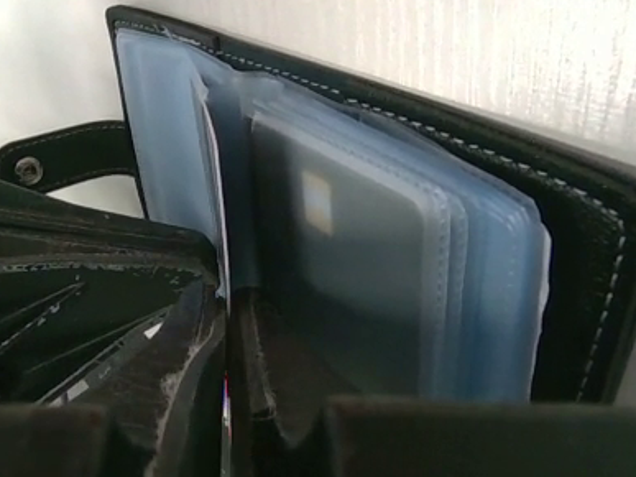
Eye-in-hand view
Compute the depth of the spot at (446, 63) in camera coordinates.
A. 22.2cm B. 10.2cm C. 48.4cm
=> B. 10.2cm
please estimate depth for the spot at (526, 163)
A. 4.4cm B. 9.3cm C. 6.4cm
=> B. 9.3cm
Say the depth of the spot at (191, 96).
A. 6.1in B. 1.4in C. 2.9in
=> A. 6.1in
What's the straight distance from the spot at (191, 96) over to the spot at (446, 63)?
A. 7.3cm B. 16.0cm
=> A. 7.3cm
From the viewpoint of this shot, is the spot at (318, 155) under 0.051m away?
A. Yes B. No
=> B. No
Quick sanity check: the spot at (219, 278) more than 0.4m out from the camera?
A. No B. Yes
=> A. No
